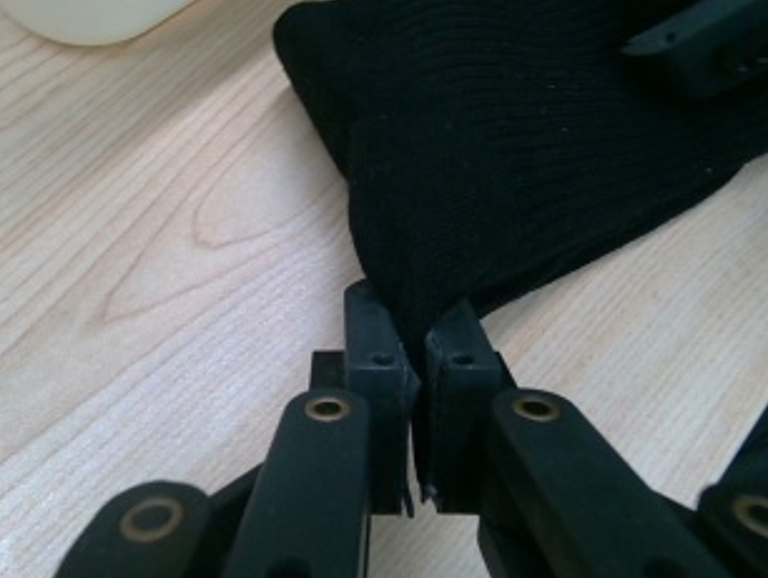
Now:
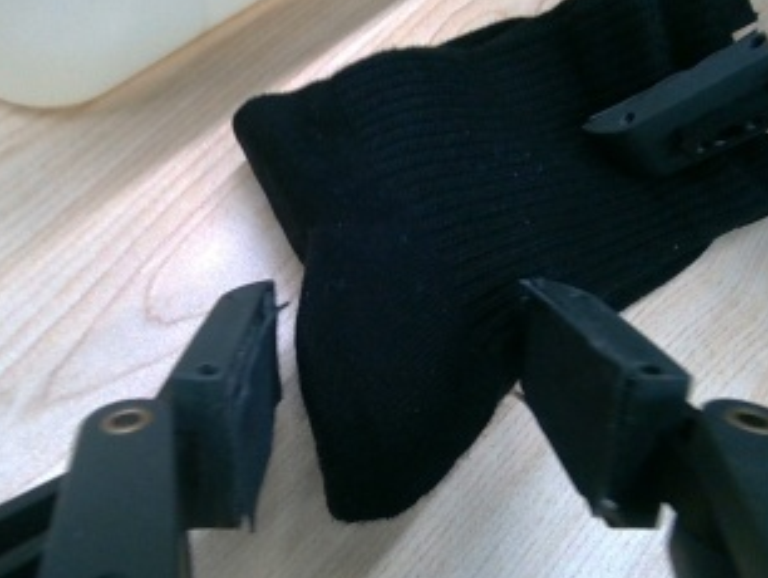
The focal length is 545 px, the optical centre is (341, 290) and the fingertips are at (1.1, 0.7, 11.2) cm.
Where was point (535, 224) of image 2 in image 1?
[573, 132]
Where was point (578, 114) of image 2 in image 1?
[615, 36]
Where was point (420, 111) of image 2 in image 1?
[461, 18]
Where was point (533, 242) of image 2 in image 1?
[572, 147]
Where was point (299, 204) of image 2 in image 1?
[341, 101]
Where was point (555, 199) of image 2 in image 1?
[591, 117]
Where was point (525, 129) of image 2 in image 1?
[562, 49]
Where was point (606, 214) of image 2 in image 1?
[640, 133]
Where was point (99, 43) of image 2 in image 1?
out of view
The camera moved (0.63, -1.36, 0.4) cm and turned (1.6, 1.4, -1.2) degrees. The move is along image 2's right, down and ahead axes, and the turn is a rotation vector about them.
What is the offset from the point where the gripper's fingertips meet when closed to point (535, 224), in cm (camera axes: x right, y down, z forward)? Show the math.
Match in image 1: (573, 132)
Lens distortion: small
With the camera's turn undone = (573, 132) rotated by (-1.6, -1.4, 1.2) degrees = (559, 155)
Shift in y = 155 - 224 = -69 px
Pixels from centre = 155 - 290 = -135 px
Depth = (focal length · move down - pixels from centre · move ahead) / shift = (545 · (-1.36) - (-135) · 0.4) / (-69) = (-741.2 - (-54)) / (-69) = -687.2 / (-69) = 10.0 cm
Right of the camera = (x - centre x) · depth / focal length = (535 - 341) · 10.0 / 545 = 3.6 cm
Down from the camera = (y - centre y) · depth / focal length = (224 - 290) · 10.0 / 545 = -1.2 cm
Offset = (right, down, depth) - fingertips = (3.6, -1.2, 10.0) - (1.1, 0.7, 11.2) = (2.5, -1.9, -1.2) cm
Between the fingers? no
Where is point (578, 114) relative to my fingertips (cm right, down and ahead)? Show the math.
Match in image 1: (615, 36)
Lens distortion: small
With the camera's turn undone = (615, 36) rotated by (-1.6, -1.4, 1.2) degrees = (600, 63)
Shift in y = 63 - 114 = -51 px
Pixels from centre = 63 - 290 = -227 px
Depth = (focal length · move down - pixels from centre · move ahead) / shift = (545 · (-1.36) - (-227) · 0.4) / (-51) = (-741.2 - (-90.8)) / (-51) = -650.4 / (-51) = 12.8 cm
Right of the camera = (x - centre x) · depth / focal length = (578 - 341) · 12.8 / 545 = 5.6 cm
Down from the camera = (y - centre y) · depth / focal length = (114 - 290) · 12.8 / 545 = -4.1 cm
Offset = (right, down, depth) - fingertips = (5.6, -4.1, 12.8) - (1.1, 0.7, 11.2) = (4.5, -4.8, 1.6) cm
Between the fingers? no
